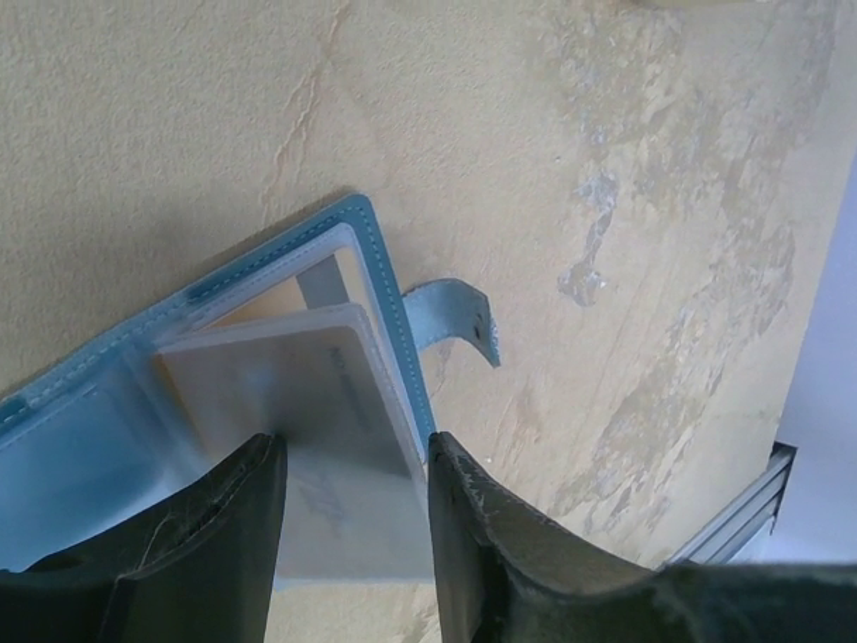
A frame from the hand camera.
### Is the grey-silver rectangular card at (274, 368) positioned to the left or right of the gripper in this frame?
left

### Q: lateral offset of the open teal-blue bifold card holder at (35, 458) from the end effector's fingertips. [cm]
left 7.1 cm

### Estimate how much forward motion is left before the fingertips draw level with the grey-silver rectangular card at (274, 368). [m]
0.007 m

